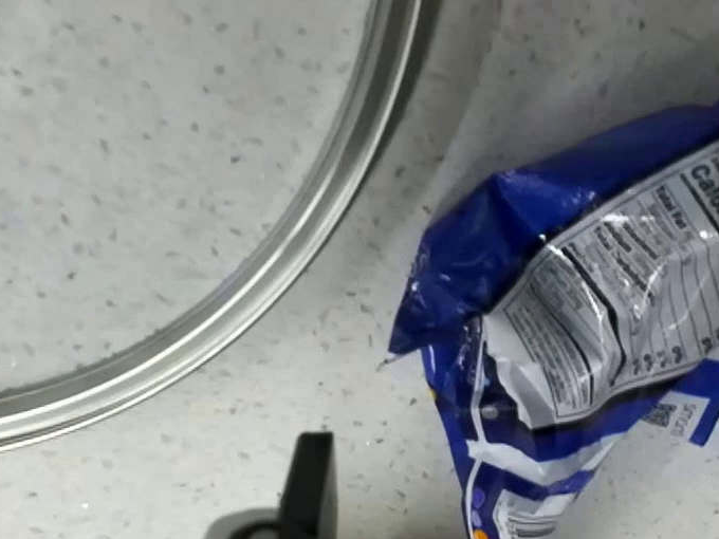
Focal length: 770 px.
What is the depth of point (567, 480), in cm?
21.3
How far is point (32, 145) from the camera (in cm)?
19.1
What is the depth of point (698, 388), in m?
0.211
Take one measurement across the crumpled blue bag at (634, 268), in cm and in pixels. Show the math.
Real size ≈ 9.3 cm
Edges: (584, 141), (703, 444)
Size in the image = √((703 - 584)² + (444 - 141)²) = 326 px
